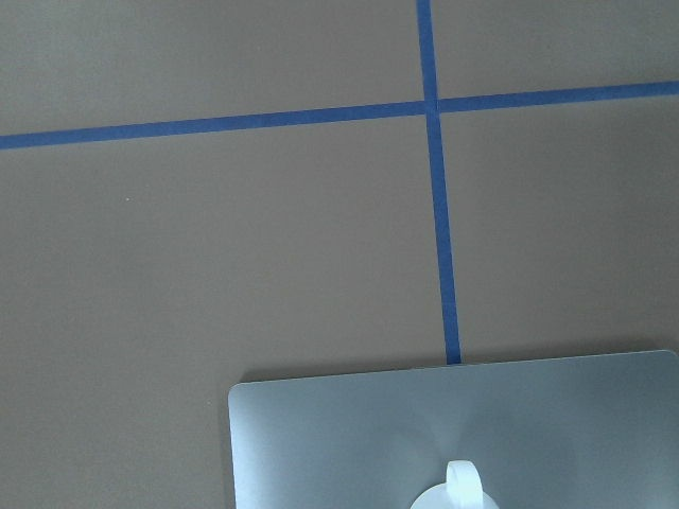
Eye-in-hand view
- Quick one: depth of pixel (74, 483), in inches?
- About 13.9 inches
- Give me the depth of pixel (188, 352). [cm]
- About 35.3 centimeters
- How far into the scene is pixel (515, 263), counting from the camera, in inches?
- About 13.7 inches
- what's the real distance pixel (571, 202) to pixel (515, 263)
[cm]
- About 5.9 centimeters
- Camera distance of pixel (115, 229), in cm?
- About 35.7 centimeters
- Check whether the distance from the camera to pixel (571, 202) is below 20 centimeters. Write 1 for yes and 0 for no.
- 0
